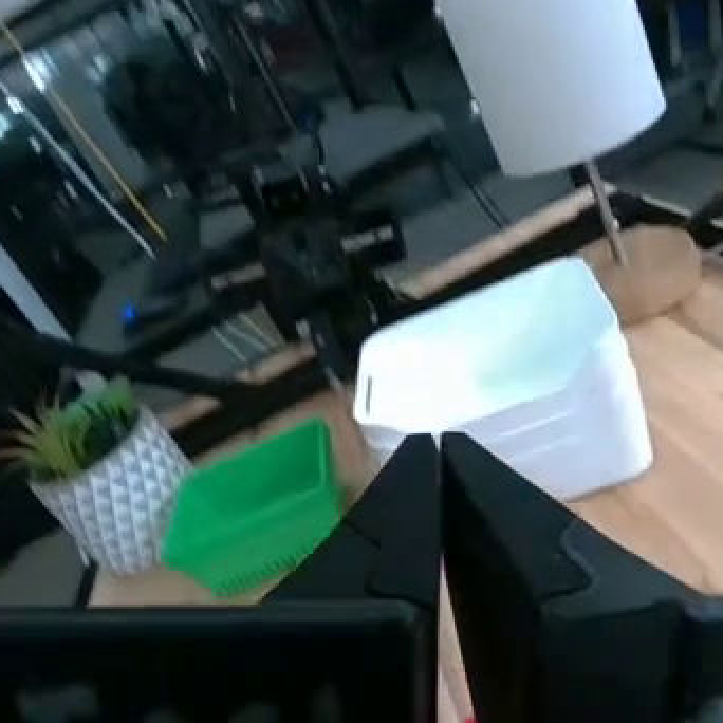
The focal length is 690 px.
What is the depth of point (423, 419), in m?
0.58
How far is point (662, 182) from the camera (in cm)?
306.7
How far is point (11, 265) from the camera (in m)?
3.56
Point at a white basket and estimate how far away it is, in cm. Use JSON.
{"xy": [506, 371], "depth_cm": 59.9}
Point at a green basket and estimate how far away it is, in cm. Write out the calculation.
Position in the image: (267, 529)
Opposite edges: (163, 557), (336, 478)
Span in the image = sqrt((336 - 163)^2 + (557 - 478)^2) = 190 px
Actual span ≈ 15.4 cm
Depth = focal length * actual span / span in the image = 690 * 15.4 / 190 = 55.9 cm
